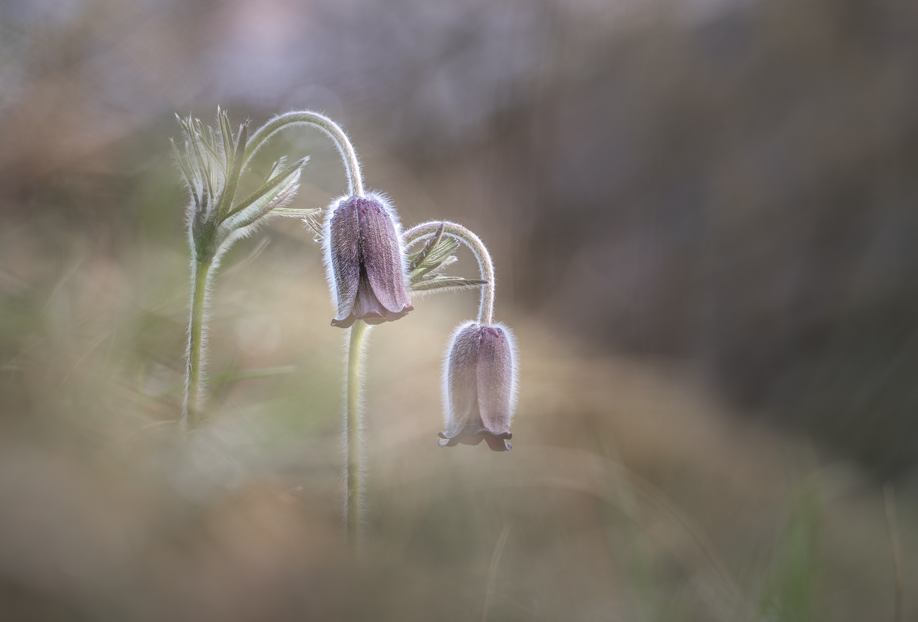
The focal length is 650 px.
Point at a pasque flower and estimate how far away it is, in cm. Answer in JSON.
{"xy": [469, 343], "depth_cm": 16.2}
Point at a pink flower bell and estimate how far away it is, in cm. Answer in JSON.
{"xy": [365, 261], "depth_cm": 14.6}
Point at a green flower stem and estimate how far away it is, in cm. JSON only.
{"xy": [352, 435], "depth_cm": 13.4}
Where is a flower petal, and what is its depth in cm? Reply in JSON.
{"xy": [344, 258], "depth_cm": 14.6}
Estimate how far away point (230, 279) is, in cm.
19.5
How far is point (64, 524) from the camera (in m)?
0.055
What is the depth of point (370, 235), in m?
0.148
